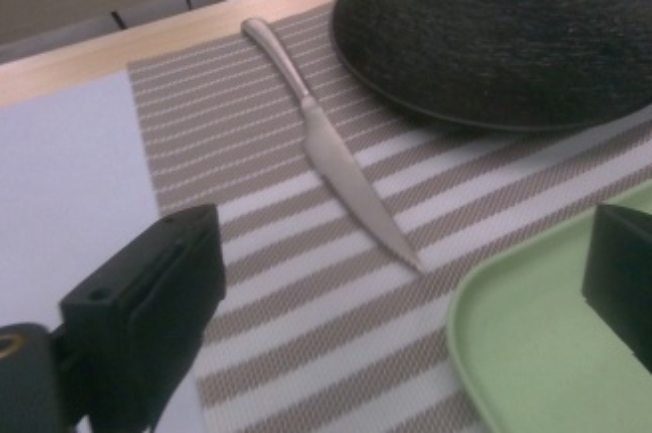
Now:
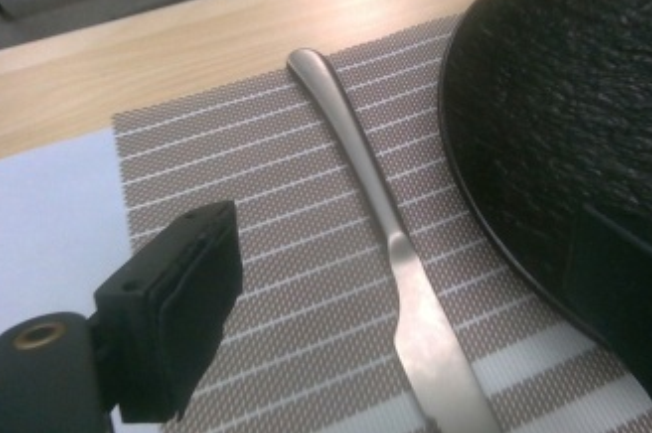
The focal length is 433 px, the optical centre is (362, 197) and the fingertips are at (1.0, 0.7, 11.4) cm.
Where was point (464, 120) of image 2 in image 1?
[346, 31]
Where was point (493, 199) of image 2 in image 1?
[361, 63]
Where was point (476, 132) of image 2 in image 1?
[353, 36]
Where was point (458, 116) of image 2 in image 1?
[342, 29]
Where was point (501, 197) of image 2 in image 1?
[366, 63]
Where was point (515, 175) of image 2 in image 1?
[378, 56]
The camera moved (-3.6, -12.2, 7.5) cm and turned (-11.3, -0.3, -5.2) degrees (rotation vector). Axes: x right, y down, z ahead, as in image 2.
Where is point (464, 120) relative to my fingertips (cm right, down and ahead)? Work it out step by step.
Match in image 1: (346, 31)
Lens distortion: small
Corrected for the turn = (346, 31) rotated by (11.3, 0.3, 5.2) degrees = (368, -77)
Parallax in y = -77 - 120 = -197 px
Pixels from centre = -77 - 197 = -274 px
Depth = (focal length * move down - pixels from centre * move ahead) / parallax = (433 * (-12.2) - (-274) * 7.5) / (-197) = (-5282.6 - (-2055)) / (-197) = -3227.6 / (-197) = 16.4 cm
Right of the camera = (x - centre x) * depth / focal length = (464 - 362) * 16.4 / 433 = 3.9 cm
Down from the camera = (y - centre y) * depth / focal length = (120 - 197) * 16.4 / 433 = -2.9 cm
Offset = (right, down, depth) - fingertips = (3.9, -2.9, 16.4) - (1.0, 0.7, 11.4) = (2.9, -3.6, 5.0) cm
Between the fingers? no
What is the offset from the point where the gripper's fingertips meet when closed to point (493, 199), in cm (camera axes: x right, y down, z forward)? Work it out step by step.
Match in image 1: (361, 63)
Lens distortion: small
Corrected for the turn = (361, 63) rotated by (11.3, 0.3, 5.2) degrees = (381, -37)
Parallax in y = -37 - 199 = -236 px
Pixels from centre = -37 - 197 = -234 px
Depth = (focal length * move down - pixels from centre * move ahead) / parallax = (433 * (-12.2) - (-234) * 7.5) / (-236) = (-5282.6 - (-1755)) / (-236) = -3527.6 / (-236) = 14.9 cm
Right of the camera = (x - centre x) * depth / focal length = (493 - 362) * 14.9 / 433 = 4.5 cm
Down from the camera = (y - centre y) * depth / focal length = (199 - 197) * 14.9 / 433 = 0.1 cm
Offset = (right, down, depth) - fingertips = (4.5, 0.1, 14.9) - (1.0, 0.7, 11.4) = (3.5, -0.6, 3.5) cm
Between the fingers? no
